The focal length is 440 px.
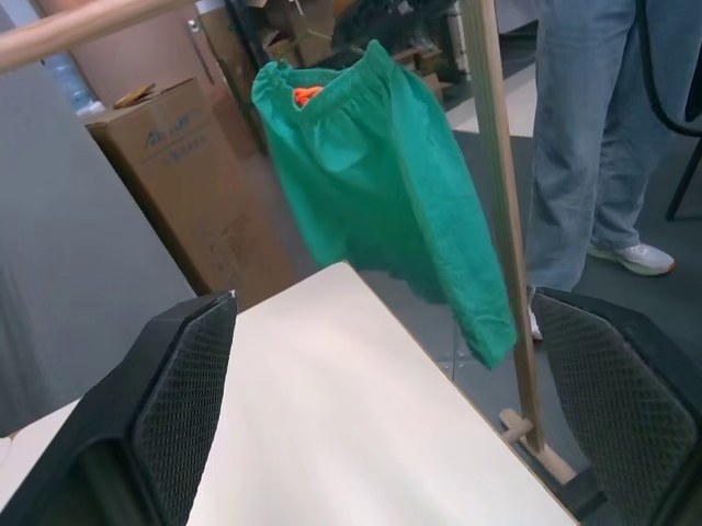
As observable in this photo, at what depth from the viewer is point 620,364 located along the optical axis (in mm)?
72

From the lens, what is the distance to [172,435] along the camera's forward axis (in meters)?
0.07

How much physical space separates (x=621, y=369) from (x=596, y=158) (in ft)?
3.41

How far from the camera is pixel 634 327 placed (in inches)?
2.92

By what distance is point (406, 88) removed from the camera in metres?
0.37

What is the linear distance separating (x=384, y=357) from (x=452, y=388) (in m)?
0.07

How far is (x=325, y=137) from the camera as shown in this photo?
463mm

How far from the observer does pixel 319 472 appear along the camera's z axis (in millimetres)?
298

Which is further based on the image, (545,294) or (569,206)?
(569,206)

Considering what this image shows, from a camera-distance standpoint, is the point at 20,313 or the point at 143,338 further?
the point at 20,313

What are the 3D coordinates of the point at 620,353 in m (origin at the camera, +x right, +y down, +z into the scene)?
(0.046, 0.015, 0.072)

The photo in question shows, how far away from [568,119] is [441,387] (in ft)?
2.64

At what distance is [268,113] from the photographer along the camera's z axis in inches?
18.98

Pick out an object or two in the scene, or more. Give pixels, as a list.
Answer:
- rack post (499,220)
- wooden rail (76,29)
- teal-green shorts (378,181)

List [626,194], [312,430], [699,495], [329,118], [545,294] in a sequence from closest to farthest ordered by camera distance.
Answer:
1. [699,495]
2. [545,294]
3. [312,430]
4. [329,118]
5. [626,194]

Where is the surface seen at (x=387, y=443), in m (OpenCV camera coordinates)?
(0.026, 0.124, 0.300)

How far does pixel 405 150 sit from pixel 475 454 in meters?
0.24

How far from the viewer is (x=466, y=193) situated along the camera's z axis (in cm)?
38.9
